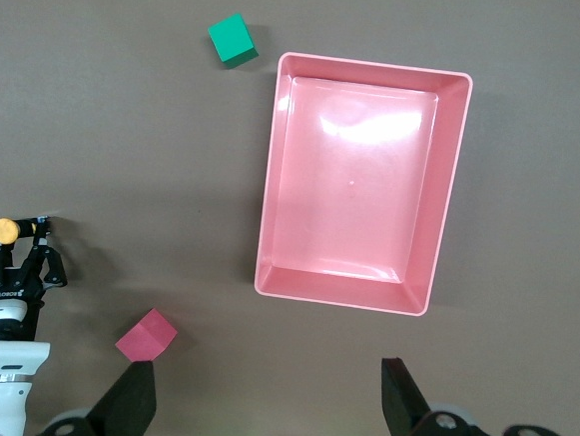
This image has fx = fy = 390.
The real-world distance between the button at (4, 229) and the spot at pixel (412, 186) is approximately 607 millimeters.
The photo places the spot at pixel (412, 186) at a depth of 592 millimeters.
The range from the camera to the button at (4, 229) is 559 millimeters.
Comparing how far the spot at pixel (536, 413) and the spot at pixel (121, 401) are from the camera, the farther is the spot at pixel (536, 413).
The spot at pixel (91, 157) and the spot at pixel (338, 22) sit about 438 millimeters from each other.
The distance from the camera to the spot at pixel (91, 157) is 626 millimeters.
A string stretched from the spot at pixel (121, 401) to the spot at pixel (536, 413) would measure 761 millimeters.
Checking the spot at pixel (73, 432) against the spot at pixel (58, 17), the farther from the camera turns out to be the spot at pixel (58, 17).
